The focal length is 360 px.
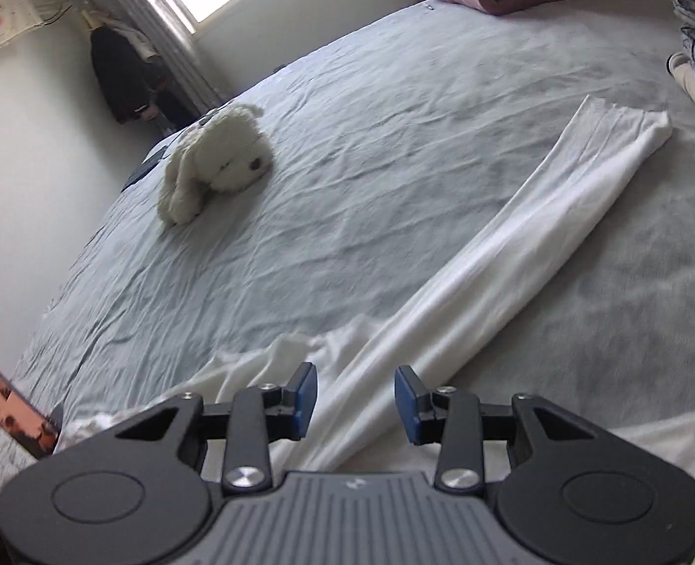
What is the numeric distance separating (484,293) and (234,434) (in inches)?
6.25

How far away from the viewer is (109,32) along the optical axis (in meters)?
1.623

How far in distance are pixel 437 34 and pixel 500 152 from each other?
1.756 ft

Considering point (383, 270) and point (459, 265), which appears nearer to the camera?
point (459, 265)

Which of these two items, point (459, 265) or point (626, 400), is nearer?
point (626, 400)

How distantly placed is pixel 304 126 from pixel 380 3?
1.889 m

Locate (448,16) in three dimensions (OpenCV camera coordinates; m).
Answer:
(0.247, -0.657, 0.705)

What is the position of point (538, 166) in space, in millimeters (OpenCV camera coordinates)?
(150, -91, 251)

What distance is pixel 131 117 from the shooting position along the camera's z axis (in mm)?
2006

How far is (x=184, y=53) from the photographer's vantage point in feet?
6.213

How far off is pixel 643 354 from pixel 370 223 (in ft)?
0.760

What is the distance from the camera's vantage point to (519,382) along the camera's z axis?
16.1 centimetres

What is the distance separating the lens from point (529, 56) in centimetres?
37.5

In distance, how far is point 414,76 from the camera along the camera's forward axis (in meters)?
0.499

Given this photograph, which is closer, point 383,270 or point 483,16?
point 383,270

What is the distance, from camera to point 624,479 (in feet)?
0.150

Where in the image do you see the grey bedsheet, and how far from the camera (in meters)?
[400,105], 0.446 meters

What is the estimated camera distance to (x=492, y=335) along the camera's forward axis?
0.180 meters
